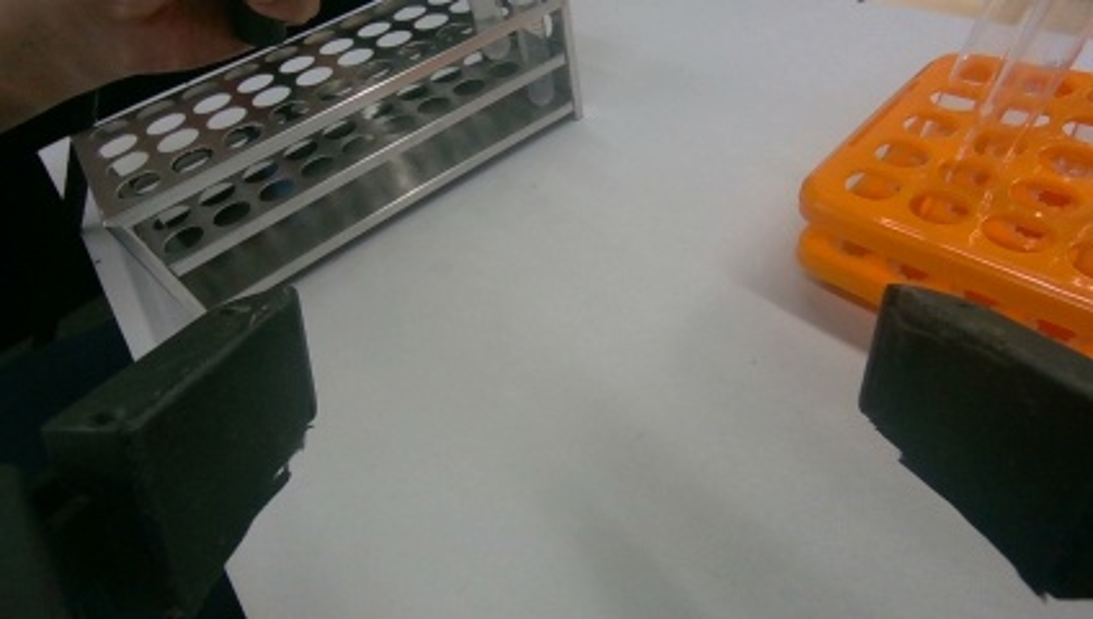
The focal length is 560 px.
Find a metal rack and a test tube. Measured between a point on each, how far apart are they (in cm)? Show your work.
Metal rack: pixel (243, 194), depth ≈ 26.9 cm
Test tube: pixel (532, 39), depth ≈ 30.8 cm
Offset across the image ≈ 16.7 cm
Depth offset = 30.8 - 26.9 = 3.9 cm
Straight-line distance = sqrt(offset across the image^2 + depth offset^2) = sqrt(16.7^2 + 3.9^2) = 17.1 cm
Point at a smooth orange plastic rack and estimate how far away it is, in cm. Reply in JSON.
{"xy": [939, 217], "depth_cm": 18.5}
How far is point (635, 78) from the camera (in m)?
0.370
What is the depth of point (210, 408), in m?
0.064
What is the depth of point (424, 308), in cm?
26.2
